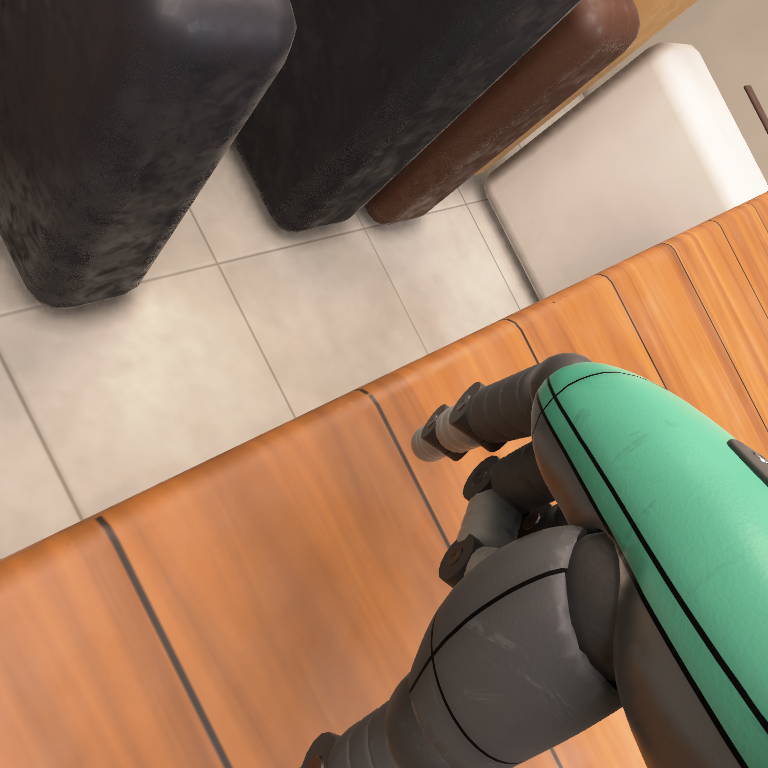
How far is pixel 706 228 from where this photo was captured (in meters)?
0.613

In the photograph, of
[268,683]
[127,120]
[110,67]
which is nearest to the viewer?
[268,683]

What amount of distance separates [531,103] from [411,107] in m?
0.275

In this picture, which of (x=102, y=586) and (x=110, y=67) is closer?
(x=102, y=586)

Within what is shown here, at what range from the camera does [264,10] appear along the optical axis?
0.547m

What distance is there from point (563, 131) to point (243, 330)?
0.946 metres

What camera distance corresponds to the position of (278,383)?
1155 millimetres

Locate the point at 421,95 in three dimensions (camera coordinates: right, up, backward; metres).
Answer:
(0.057, 0.435, -0.924)

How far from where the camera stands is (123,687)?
196 mm

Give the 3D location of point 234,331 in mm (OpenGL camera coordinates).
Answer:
(-277, 97, -1133)

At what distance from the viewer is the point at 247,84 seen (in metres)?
0.597

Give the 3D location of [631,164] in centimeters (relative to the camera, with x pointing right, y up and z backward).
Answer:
(57.4, 50.9, -142.2)

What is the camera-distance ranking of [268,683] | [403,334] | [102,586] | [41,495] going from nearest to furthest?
[102,586]
[268,683]
[41,495]
[403,334]

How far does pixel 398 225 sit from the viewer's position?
4.892 feet

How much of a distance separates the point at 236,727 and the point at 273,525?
0.231 feet

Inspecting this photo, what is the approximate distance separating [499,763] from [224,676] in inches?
5.54

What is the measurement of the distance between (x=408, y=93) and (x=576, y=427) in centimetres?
92.4

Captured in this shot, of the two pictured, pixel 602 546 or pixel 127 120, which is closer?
pixel 602 546

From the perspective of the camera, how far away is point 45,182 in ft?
2.354

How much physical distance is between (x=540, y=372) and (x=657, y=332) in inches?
15.16

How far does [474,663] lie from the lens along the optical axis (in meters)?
0.097

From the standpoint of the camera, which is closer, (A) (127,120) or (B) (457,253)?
(A) (127,120)

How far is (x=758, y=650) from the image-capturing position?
0.068 metres
